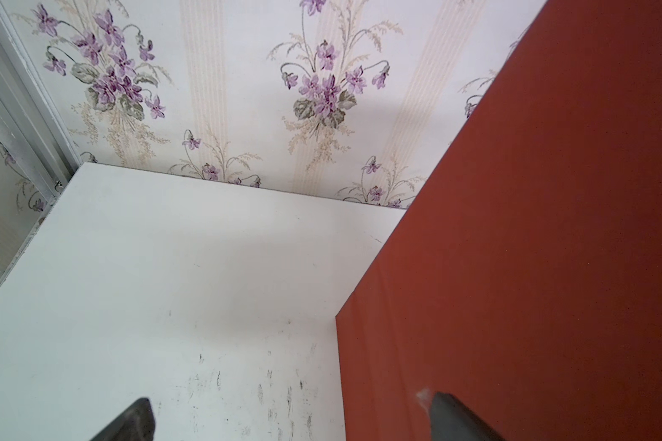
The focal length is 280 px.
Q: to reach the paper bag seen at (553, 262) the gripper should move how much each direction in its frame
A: The paper bag seen at (553, 262) is 7.7 cm right, 4.6 cm up and 1.2 cm forward.
